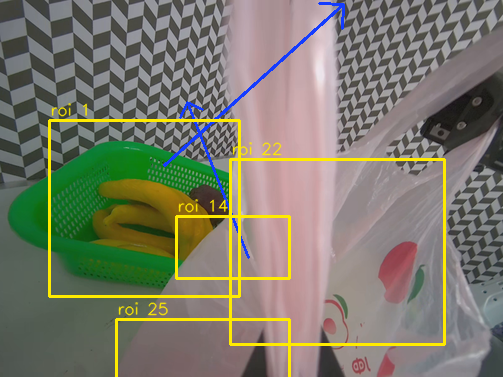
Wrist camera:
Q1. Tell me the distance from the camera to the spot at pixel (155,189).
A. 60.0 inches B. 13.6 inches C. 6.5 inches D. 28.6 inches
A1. B. 13.6 inches

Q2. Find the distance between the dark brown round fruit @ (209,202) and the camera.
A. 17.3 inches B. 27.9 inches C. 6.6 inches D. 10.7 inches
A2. A. 17.3 inches

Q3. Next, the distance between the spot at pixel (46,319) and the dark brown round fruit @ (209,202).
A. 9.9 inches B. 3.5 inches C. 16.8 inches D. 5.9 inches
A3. A. 9.9 inches

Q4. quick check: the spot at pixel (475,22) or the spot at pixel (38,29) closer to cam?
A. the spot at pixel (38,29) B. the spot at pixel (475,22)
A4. A. the spot at pixel (38,29)

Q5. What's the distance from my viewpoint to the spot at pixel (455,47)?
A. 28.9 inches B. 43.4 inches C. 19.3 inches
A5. C. 19.3 inches

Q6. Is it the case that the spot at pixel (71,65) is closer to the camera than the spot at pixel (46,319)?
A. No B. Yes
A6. A. No

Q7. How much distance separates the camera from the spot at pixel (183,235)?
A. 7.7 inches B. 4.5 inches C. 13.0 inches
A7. C. 13.0 inches

